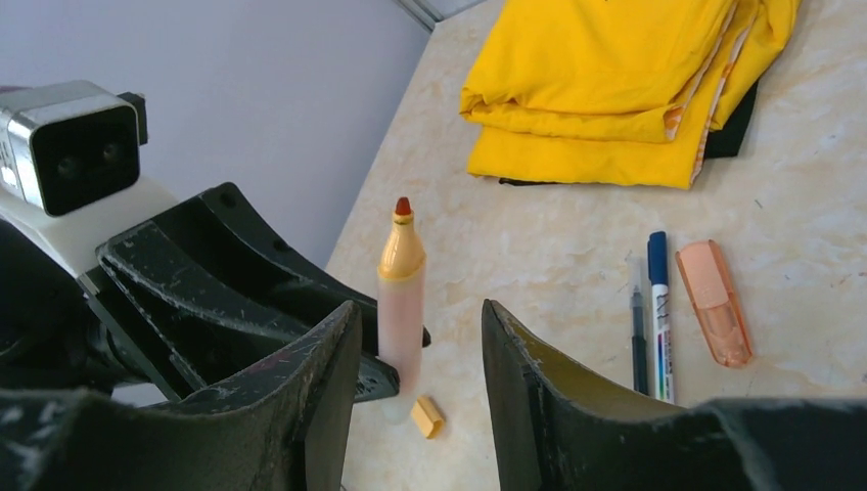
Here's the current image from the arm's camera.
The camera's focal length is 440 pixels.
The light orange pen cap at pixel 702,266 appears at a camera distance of 290 mm.
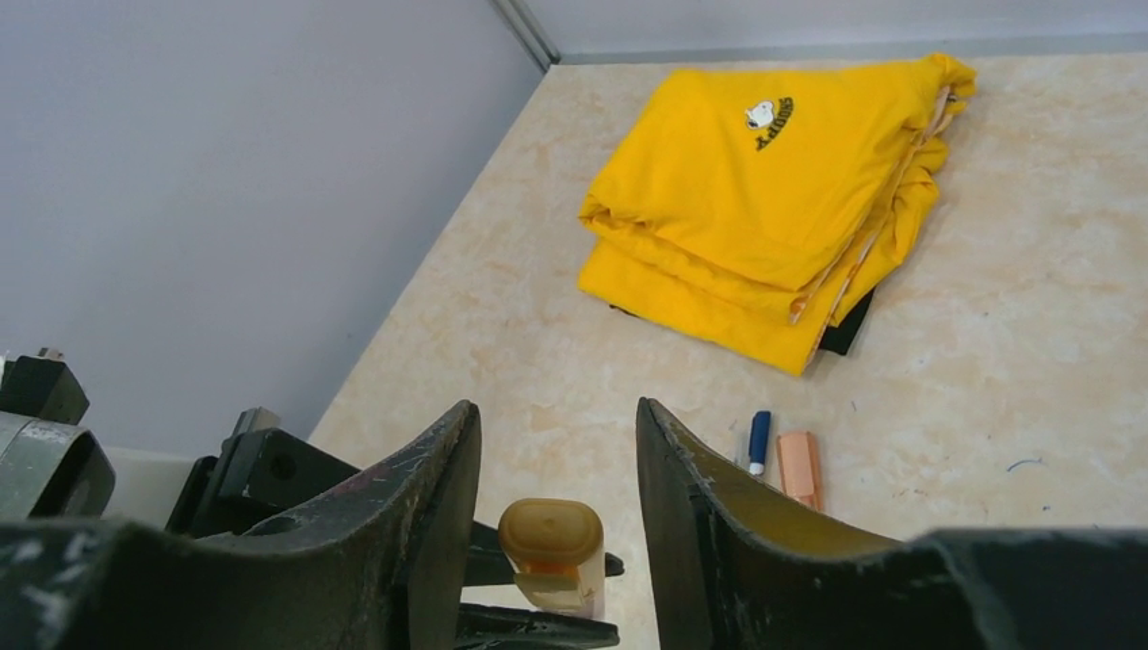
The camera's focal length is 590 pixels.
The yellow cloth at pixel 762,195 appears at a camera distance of 505 mm.
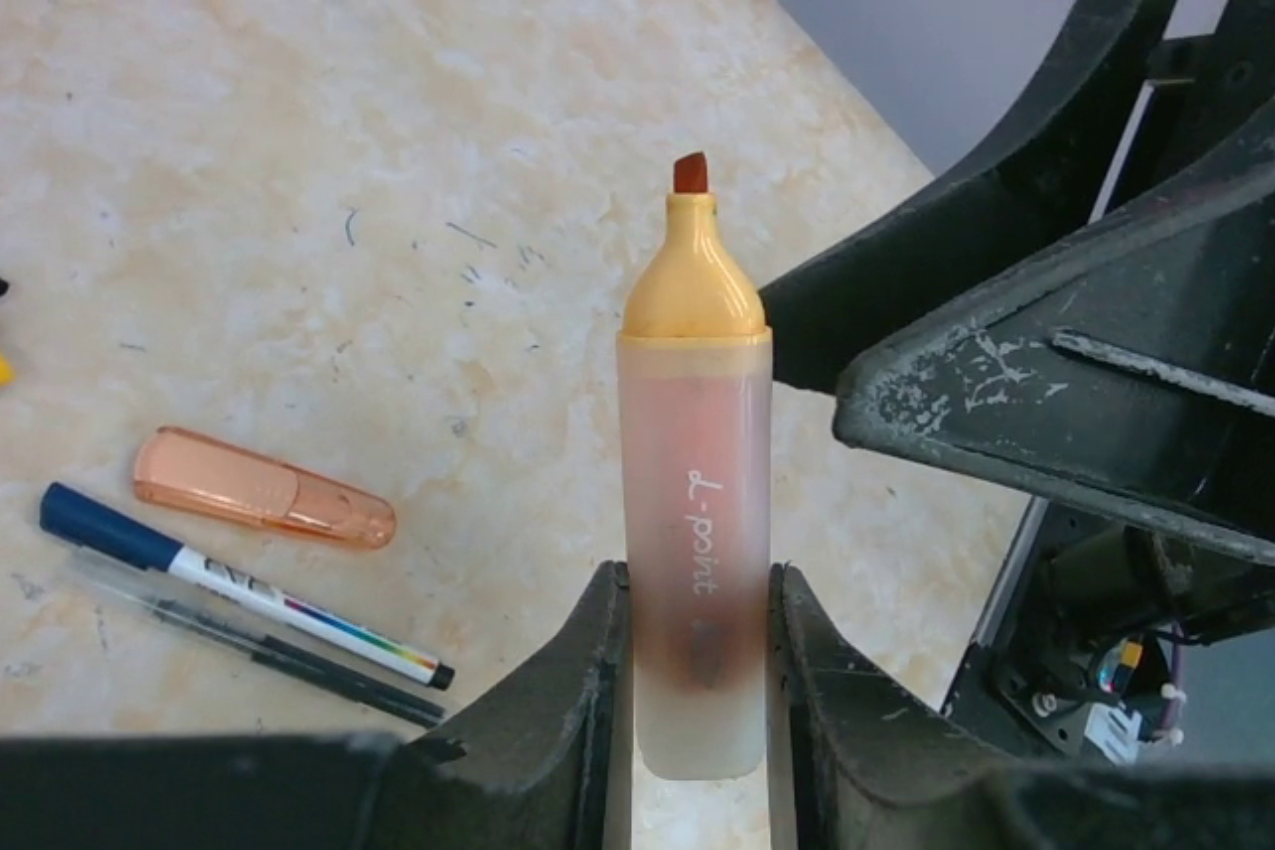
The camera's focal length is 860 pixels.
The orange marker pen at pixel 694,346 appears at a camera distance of 124 mm.
